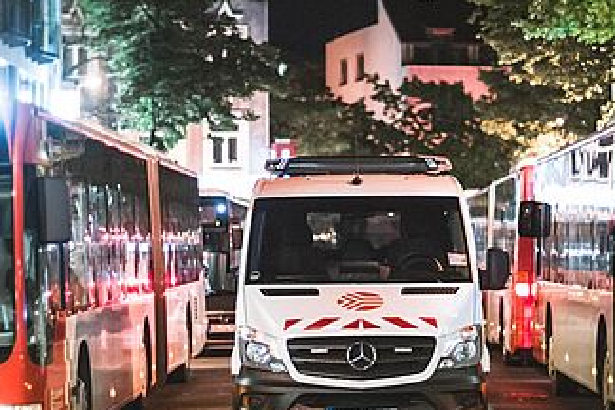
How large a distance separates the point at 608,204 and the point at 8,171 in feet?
24.3

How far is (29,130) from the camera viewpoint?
52.5ft

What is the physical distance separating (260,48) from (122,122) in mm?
5806

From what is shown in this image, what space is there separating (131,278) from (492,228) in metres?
18.0

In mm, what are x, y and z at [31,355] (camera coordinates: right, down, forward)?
(-2024, 1106, 15596)

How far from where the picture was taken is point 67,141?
17.4 metres

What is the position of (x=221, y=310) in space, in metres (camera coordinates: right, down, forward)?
(-1.65, 2.01, 40.47)

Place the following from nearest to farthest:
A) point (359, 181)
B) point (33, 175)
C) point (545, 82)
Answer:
point (33, 175) < point (359, 181) < point (545, 82)

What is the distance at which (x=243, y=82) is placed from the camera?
239 ft

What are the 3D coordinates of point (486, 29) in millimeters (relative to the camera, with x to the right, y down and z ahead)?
(4004, -3920, 47336)

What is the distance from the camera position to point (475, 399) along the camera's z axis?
57.2 feet

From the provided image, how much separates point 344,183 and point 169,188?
9716mm

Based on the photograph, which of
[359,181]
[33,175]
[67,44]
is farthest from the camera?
[67,44]

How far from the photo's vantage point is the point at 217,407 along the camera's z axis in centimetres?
2490

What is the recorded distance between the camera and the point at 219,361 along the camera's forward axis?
120 ft

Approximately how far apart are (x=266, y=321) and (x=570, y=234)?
8.06 metres

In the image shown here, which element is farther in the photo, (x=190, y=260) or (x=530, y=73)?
(x=530, y=73)

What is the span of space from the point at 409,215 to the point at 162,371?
7.37 metres

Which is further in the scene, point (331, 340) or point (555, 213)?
point (555, 213)

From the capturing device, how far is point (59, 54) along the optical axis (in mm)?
64866

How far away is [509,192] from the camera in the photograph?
35123 mm

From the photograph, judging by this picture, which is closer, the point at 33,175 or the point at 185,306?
the point at 33,175

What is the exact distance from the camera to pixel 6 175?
15.8 m
